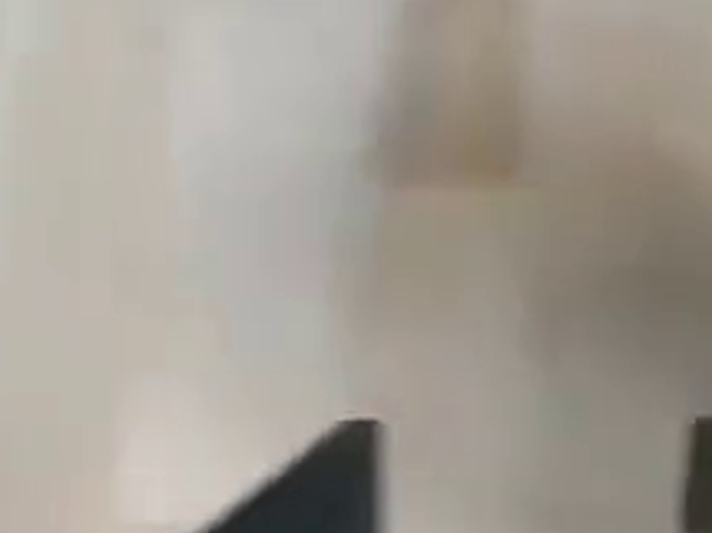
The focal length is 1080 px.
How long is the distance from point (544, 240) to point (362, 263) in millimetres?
38

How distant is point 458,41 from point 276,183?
51mm

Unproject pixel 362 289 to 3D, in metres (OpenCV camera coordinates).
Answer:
(0.002, 0.005, 0.225)

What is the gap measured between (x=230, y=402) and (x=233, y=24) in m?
0.086

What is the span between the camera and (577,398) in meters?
0.210

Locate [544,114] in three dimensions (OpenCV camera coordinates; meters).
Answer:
(0.041, -0.032, 0.228)

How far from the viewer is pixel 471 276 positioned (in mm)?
221

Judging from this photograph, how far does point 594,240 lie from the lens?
218 millimetres

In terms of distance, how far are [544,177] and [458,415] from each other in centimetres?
5.3

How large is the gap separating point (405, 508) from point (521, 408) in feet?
0.098

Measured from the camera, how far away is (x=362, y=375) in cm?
22.0

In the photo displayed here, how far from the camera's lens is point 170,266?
235 mm

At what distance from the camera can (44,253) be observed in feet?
0.794

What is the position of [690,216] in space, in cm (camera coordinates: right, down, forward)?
(6.9, -1.0, 21.5)

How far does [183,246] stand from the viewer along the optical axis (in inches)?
9.28

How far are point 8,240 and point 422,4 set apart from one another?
0.346 ft

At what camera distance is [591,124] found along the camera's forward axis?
0.738ft

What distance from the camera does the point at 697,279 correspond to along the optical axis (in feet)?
0.694
